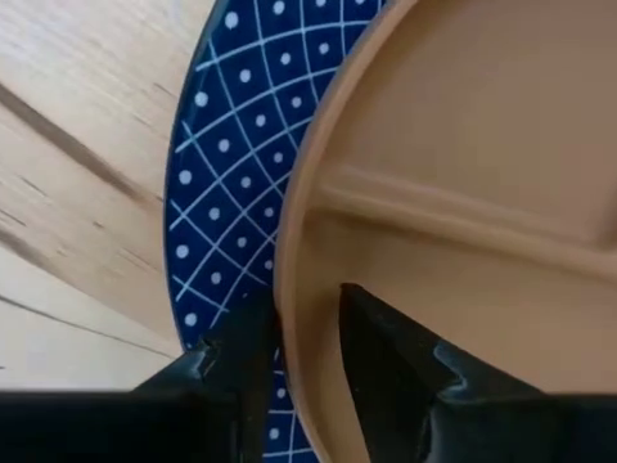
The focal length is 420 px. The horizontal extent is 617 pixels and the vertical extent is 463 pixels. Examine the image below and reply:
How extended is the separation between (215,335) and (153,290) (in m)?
0.048

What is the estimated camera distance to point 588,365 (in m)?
0.130

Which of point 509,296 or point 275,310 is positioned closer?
point 275,310

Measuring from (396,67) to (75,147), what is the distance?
0.264ft

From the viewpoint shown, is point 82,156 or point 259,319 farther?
point 82,156

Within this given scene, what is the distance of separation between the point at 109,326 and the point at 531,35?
0.130 m

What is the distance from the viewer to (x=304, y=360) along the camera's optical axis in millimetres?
104

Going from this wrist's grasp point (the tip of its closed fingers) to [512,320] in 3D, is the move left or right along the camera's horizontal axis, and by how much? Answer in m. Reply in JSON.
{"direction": "right", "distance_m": 0.056}

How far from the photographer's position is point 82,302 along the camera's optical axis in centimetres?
10.9

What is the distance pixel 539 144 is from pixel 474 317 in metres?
0.048

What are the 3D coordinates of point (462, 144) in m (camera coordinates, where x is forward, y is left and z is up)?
(0.107, -0.038, 0.022)

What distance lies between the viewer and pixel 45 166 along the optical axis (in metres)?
0.100

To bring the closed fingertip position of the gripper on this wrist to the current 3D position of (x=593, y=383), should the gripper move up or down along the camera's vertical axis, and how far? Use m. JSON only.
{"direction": "down", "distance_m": 0.027}

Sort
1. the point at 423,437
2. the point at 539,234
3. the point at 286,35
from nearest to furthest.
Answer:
the point at 423,437 < the point at 286,35 < the point at 539,234

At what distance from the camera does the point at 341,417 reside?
4.42 inches

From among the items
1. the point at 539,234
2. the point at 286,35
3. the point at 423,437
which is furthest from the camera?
the point at 539,234

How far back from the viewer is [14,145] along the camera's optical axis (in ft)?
0.320

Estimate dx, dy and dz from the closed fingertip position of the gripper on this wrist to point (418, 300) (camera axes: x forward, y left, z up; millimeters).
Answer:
(4, -29, 0)

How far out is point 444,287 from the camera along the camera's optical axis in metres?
0.115

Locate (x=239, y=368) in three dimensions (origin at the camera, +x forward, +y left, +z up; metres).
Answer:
(0.061, 0.010, -0.020)

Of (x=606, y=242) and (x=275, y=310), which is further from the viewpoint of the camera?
(x=606, y=242)

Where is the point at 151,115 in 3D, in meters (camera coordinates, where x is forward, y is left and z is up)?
(0.102, 0.040, 0.029)

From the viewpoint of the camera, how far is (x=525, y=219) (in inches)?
4.56

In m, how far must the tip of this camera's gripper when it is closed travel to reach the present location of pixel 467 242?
0.043

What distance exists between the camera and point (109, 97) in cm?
9.9

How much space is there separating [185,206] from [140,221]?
27mm

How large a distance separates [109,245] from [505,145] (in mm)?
106
